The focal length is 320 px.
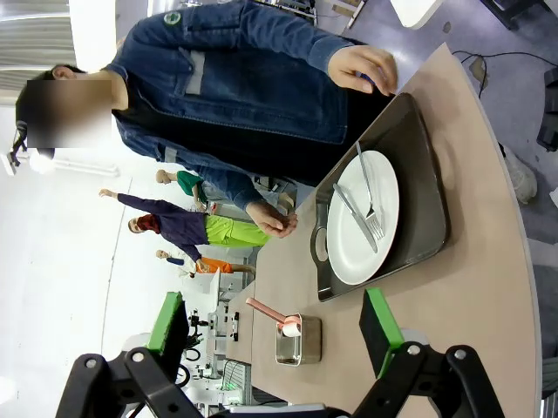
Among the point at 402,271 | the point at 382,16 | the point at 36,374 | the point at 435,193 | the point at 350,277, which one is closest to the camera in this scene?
the point at 435,193

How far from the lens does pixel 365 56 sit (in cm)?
42.2

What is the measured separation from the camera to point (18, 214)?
12.931 feet

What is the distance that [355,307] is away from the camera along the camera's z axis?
1.923 ft

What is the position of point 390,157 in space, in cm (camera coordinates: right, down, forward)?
(20.1, -10.5, 54.7)

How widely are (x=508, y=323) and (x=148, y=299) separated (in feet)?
16.443

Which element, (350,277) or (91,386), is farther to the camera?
(350,277)

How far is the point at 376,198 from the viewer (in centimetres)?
54.7

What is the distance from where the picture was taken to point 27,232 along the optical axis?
12.884 feet

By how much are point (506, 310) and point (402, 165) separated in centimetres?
30.7

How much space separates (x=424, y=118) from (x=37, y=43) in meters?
4.685

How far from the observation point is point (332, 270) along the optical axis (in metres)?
0.693

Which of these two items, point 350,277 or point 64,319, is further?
point 64,319

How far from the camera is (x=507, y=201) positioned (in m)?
0.300

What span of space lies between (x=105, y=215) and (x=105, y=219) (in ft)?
0.206

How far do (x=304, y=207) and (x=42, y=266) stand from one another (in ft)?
15.850

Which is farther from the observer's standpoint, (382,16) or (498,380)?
(382,16)

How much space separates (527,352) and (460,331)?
104 millimetres

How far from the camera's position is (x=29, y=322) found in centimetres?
345.9

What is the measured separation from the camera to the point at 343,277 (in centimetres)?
60.5

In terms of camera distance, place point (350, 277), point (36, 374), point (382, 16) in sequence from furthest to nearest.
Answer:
1. point (36, 374)
2. point (382, 16)
3. point (350, 277)

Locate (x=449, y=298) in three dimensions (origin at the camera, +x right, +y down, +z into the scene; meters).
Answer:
(0.222, 0.110, 0.365)

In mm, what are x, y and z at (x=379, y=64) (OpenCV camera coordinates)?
(147, -223, 415)
